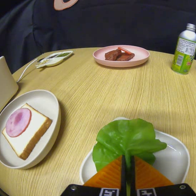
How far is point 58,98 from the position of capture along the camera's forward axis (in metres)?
0.276

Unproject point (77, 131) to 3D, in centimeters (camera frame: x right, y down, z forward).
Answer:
(-3.7, 6.4, 19.3)

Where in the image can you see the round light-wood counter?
(183, 112)

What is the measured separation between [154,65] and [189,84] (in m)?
0.137

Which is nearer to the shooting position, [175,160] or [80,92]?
[175,160]

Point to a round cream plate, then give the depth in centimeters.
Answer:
(39, 100), 26.7 centimeters

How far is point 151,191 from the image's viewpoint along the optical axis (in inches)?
1.88

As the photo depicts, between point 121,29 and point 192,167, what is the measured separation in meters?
0.678

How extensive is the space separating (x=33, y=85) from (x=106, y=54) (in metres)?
0.285

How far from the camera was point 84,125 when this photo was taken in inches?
7.95

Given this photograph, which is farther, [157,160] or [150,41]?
[150,41]

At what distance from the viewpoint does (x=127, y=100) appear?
0.234 m

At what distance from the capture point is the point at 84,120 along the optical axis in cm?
21.0

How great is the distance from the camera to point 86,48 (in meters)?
0.578

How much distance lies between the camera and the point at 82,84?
30.5 cm

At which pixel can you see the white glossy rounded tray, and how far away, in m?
[172, 156], 0.123 m

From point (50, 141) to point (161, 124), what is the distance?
0.186 metres

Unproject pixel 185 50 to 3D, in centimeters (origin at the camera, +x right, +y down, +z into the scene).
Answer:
(22.1, -16.1, 22.8)

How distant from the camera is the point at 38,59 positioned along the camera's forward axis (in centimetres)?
62.6

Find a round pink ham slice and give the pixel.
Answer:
(18, 121)

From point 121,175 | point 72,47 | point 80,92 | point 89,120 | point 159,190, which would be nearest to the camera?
point 159,190
